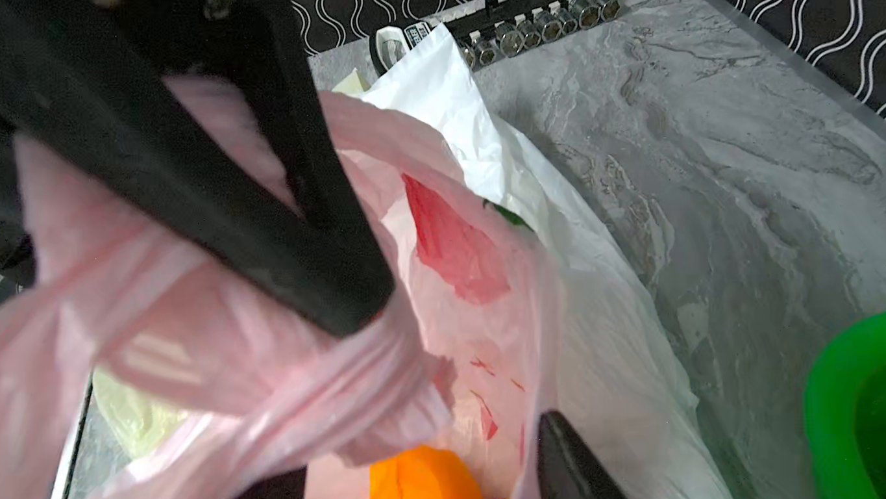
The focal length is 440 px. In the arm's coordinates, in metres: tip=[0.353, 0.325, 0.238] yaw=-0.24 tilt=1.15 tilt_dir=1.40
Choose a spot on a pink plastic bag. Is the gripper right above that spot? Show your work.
Pink plastic bag: at (166, 295)
Where the gripper would land: (425, 440)
Gap right in the picture: about -0.028 m
Gap up in the picture: about 0.006 m
Picture right, in the arm's axes = (cos(yaw), sin(yaw)) = (cos(-0.24), sin(-0.24)) = (0.971, -0.238)
Picture up, in the arm's axes = (-sin(yaw), cos(yaw)) = (0.238, 0.971)
Move = gap right * picture right + gap up * picture up = -0.028 * (0.971, -0.238) + 0.006 * (0.238, 0.971) = (-0.026, 0.012) m
Target = tip + move = (0.353, 0.325) + (-0.026, 0.012) = (0.327, 0.337) m
Length of the move = sqrt((-0.026)^2 + 0.012^2) = 0.029 m
Lined up (within 0.02 m)? 0.029 >= 0.02, so no
